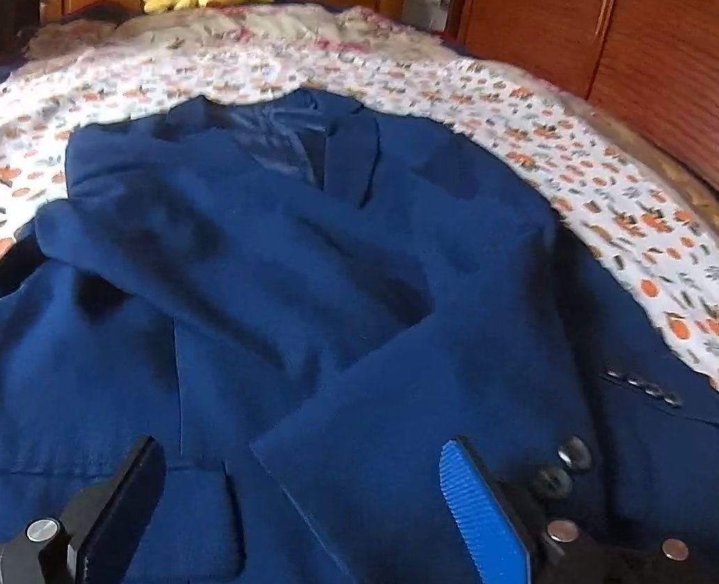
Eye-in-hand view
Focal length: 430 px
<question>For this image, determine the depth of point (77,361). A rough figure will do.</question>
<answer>About 17 cm</answer>
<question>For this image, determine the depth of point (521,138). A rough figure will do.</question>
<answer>About 61 cm</answer>
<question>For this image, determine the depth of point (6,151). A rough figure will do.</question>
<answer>About 36 cm</answer>
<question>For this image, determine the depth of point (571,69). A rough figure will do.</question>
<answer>About 99 cm</answer>
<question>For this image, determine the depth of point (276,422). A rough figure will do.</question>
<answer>About 17 cm</answer>
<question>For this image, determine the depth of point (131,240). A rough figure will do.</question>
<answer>About 22 cm</answer>
